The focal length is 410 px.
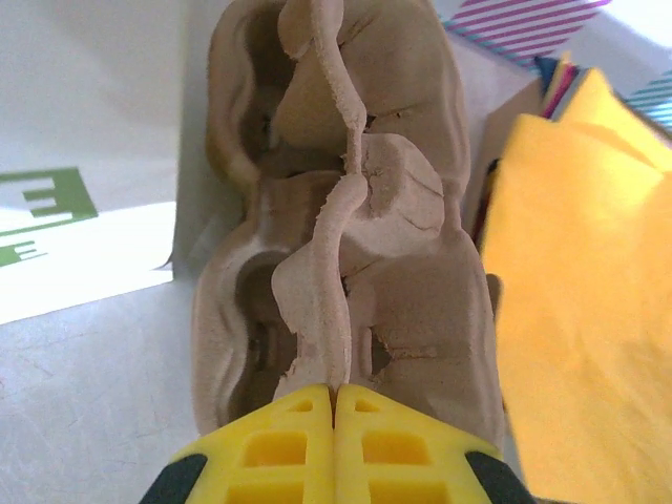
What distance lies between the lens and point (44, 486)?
16.6 cm

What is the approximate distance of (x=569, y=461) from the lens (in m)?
0.174

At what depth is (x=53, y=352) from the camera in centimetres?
17.8

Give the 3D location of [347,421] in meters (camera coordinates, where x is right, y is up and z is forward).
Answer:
(0.003, -0.030, 0.073)

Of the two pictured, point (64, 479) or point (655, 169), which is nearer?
point (64, 479)

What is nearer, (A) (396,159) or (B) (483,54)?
(A) (396,159)

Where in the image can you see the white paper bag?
(63, 210)

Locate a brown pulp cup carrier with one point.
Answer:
[357, 210]

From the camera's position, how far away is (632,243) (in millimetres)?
249

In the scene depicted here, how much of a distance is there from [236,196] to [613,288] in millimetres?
222

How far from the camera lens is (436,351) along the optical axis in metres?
0.147

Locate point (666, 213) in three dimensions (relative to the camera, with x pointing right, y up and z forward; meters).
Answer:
(0.212, 0.025, 0.258)

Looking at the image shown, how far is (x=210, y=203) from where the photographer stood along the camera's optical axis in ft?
0.711

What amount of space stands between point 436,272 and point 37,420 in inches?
6.86

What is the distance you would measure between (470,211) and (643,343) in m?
0.122

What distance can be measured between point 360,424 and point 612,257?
238 millimetres

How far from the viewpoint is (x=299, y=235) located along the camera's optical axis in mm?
168

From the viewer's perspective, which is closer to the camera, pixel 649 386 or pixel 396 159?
pixel 396 159

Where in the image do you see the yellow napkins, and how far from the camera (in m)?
(588, 263), 0.236 m

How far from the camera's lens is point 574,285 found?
22.9 centimetres
